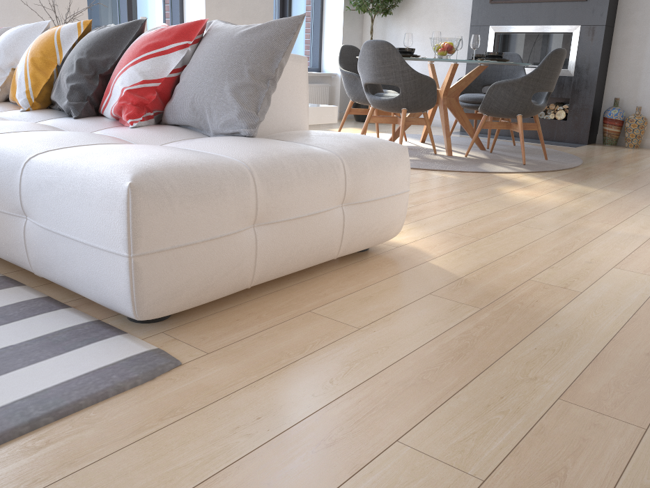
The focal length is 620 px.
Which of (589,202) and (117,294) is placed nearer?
(117,294)

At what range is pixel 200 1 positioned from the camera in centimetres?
632

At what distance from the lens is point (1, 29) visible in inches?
138

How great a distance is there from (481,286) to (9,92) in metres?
2.45

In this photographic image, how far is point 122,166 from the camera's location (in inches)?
59.6

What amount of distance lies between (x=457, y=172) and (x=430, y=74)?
169 cm

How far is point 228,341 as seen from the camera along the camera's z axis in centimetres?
157

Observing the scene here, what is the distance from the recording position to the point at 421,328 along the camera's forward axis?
1694 millimetres

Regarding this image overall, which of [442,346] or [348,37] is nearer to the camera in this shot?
[442,346]

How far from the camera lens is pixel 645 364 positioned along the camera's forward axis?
5.01ft

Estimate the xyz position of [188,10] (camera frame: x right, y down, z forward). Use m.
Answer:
(-1.42, -2.44, 6.46)

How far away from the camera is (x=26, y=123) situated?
225 cm

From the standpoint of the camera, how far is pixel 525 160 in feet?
16.5

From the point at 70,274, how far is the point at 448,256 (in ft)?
4.42

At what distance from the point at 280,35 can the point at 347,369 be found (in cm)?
124

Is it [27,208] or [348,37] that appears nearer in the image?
[27,208]

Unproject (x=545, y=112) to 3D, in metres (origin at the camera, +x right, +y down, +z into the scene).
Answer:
(2.45, -1.46, 6.81)

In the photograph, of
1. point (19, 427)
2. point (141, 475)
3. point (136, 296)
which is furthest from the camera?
point (136, 296)

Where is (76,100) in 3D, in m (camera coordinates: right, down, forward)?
(-1.00, -0.58, 2.51)

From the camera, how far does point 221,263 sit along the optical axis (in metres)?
1.67

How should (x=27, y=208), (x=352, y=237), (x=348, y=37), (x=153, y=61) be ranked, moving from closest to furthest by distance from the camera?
(x=27, y=208) → (x=352, y=237) → (x=153, y=61) → (x=348, y=37)

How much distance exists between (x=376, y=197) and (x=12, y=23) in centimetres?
411

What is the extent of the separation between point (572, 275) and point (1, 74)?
8.95ft
